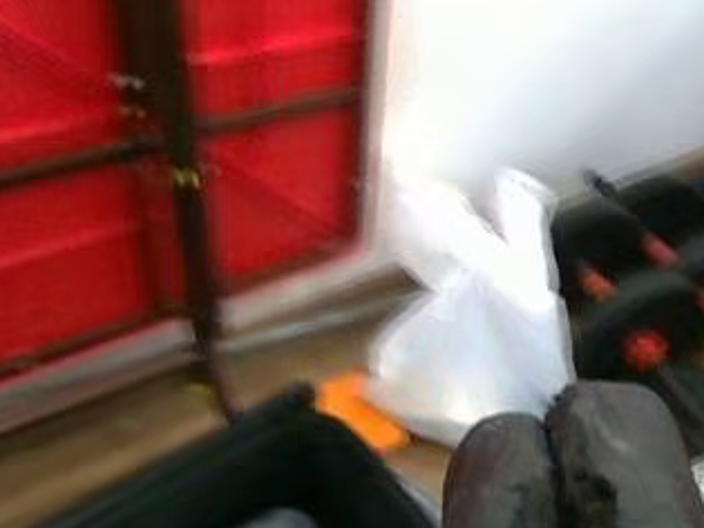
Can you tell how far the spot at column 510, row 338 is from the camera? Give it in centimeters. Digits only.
108.0
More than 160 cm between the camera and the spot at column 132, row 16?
No
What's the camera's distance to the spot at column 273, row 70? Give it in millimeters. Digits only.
917
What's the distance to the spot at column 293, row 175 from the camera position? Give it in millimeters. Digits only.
1010
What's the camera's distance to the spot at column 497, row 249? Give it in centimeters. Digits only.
107.6
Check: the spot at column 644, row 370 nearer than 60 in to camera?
Yes
